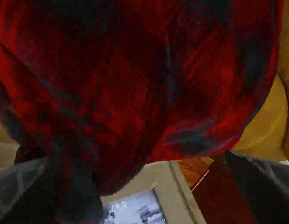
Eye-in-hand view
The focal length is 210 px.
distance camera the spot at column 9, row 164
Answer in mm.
363 mm
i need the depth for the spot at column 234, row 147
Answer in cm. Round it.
57 cm
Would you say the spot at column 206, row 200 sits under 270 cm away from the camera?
yes
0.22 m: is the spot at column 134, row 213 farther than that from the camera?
yes
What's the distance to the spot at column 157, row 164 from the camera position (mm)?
466 mm
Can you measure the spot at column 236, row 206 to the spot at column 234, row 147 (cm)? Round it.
80 cm
